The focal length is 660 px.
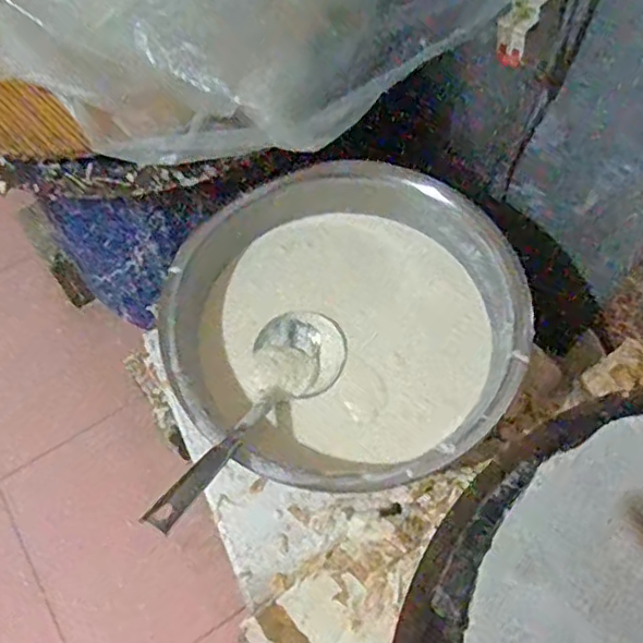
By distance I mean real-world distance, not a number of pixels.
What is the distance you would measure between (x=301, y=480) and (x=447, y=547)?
192 mm

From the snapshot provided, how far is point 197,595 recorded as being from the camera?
3.776 feet

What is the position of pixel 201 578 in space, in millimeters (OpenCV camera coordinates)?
(-211, 451, 1159)

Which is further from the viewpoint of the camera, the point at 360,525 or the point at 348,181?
the point at 348,181

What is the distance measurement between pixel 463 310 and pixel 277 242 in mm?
241

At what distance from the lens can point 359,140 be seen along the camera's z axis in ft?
2.673

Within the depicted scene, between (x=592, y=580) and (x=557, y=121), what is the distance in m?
0.552

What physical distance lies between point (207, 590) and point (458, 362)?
2.252ft

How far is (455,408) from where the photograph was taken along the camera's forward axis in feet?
2.380

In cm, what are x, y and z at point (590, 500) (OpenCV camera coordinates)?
(19.3, 12.8, 47.3)

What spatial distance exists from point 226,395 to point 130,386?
1.306 feet

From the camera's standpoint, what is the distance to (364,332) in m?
0.770

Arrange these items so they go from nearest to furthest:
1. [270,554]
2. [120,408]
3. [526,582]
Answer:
[526,582] < [270,554] < [120,408]

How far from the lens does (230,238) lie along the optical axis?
80.6 cm

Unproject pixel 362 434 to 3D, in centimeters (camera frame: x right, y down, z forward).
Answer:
(4.4, 12.2, 71.6)

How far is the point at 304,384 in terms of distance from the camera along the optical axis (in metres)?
0.751

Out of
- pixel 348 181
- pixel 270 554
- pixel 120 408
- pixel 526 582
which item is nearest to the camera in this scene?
pixel 526 582

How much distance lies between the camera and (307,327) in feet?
2.559

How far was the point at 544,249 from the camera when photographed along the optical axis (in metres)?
0.867

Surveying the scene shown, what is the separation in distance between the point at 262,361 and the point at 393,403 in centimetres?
15.8

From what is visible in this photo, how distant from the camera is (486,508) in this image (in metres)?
0.482

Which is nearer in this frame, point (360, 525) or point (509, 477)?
point (509, 477)

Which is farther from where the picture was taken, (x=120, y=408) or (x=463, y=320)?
(x=120, y=408)
